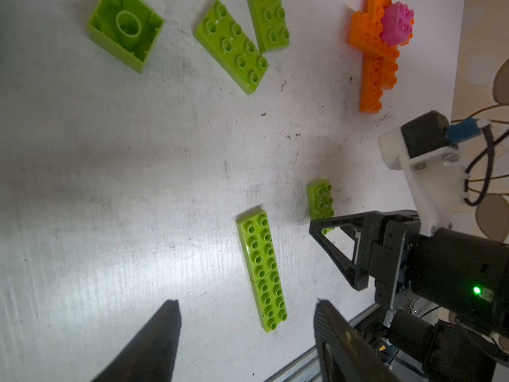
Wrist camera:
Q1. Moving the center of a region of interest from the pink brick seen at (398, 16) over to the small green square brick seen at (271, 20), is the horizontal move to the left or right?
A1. left

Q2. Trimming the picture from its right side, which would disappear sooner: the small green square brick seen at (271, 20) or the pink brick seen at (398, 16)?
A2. the pink brick

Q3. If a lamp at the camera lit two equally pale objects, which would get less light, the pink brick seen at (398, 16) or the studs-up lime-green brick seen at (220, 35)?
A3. the pink brick

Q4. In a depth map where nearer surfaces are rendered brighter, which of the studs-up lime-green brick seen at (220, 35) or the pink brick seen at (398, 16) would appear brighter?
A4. the studs-up lime-green brick

